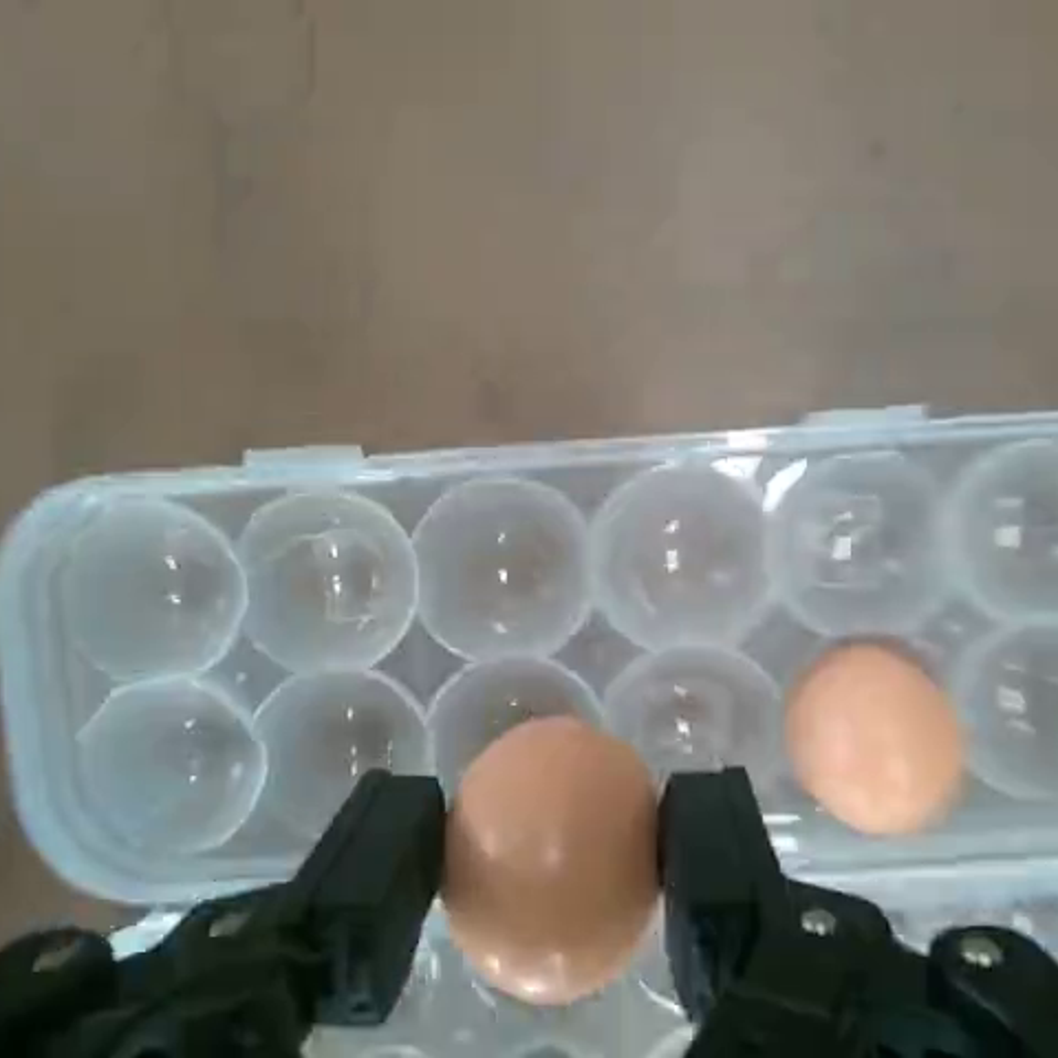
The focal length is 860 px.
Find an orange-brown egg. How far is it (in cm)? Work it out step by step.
Position in the image: (549, 858)
Edges: (551, 717), (551, 1003)
Span in pixels = 1003 - 717 = 286 px
Real span: about 4.3 cm
Distance = focal length * real span / span in pixels = 860 * 4.3 / 286 = 12.9 cm
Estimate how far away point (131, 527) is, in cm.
22.9
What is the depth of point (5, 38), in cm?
24.7
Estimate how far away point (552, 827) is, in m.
0.126
